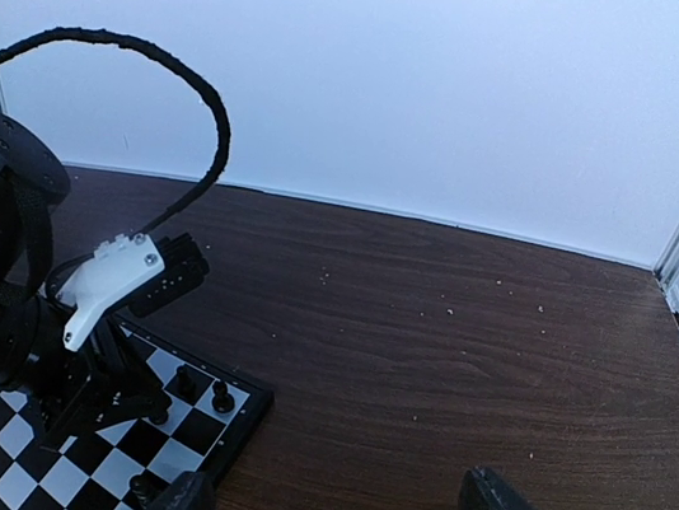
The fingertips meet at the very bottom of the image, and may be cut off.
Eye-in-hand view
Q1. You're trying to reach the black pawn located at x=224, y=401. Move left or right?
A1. Left.

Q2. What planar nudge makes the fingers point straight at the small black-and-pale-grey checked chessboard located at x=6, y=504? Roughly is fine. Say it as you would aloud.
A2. Left twenty-four centimetres, down sixteen centimetres.

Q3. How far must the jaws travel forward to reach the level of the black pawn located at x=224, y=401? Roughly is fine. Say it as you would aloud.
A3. Eighteen centimetres.

